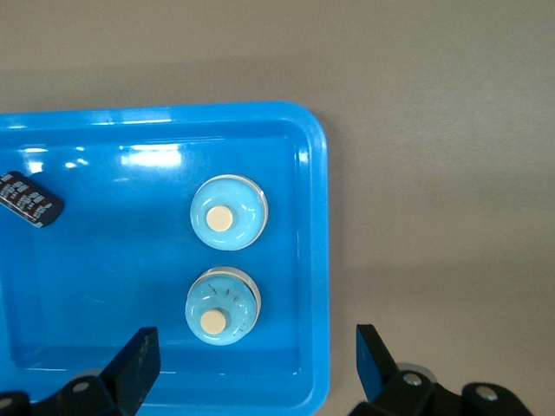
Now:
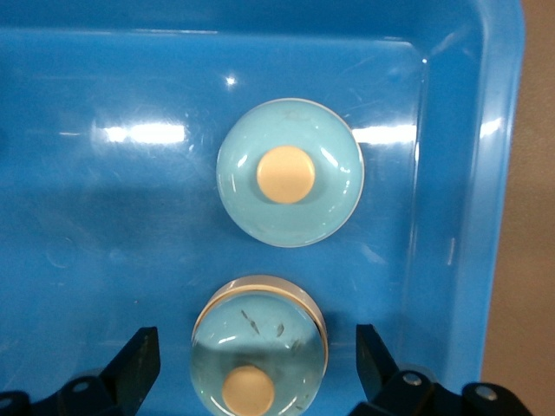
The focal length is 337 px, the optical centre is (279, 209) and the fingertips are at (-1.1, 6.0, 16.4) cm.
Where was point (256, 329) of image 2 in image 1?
[215, 292]
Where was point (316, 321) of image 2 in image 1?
[248, 286]
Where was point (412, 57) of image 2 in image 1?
[288, 144]
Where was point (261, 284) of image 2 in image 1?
[219, 271]
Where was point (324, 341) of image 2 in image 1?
[255, 297]
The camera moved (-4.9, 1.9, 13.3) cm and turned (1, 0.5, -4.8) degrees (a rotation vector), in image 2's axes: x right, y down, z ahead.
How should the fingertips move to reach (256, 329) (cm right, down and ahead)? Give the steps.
Same point in image 1: (215, 292)
Lens distortion: small
Without the rotation = (215, 292) rotated by (-1, -0.5, 4.8) degrees = (205, 293)
Shift in x = 205 - 256 = -51 px
Pixels from centre = 205 - 279 = -74 px
Depth = (focal length × move right - pixels from centre × move ahead) / shift = (337 × (-4.9) - (-74) × 13.3) / (-51) = (-1651.3 - (-984.2)) / (-51) = -667.1 / (-51) = 13.1 cm
Right of the camera = (x - centre x) × depth / focal length = (256 - 279) × 13.1 / 337 = -0.9 cm
Down from the camera = (y - centre y) × depth / focal length = (329 - 209) × 13.1 / 337 = 4.7 cm
Offset = (right, down, depth) - fingertips = (-0.9, 4.7, 13.1) - (-1.1, 6.0, 16.4) = (0.2, -1.3, -3.3) cm
Between the fingers? maybe
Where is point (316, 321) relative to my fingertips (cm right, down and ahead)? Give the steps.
Same point in image 1: (248, 286)
Lens distortion: small
Without the rotation = (248, 286) rotated by (-1, -0.5, 4.8) degrees = (238, 289)
Shift in x = 238 - 316 = -78 px
Pixels from centre = 238 - 279 = -41 px
Depth = (focal length × move right - pixels from centre × move ahead) / shift = (337 × (-4.9) - (-41) × 13.3) / (-78) = (-1651.3 - (-545.3)) / (-78) = -1106 / (-78) = 14.2 cm
Right of the camera = (x - centre x) × depth / focal length = (316 - 279) × 14.2 / 337 = 1.6 cm
Down from the camera = (y - centre y) × depth / focal length = (321 - 209) × 14.2 / 337 = 4.7 cm
Offset = (right, down, depth) - fingertips = (1.6, 4.7, 14.2) - (-1.1, 6.0, 16.4) = (2.7, -1.3, -2.2) cm
Between the fingers? maybe
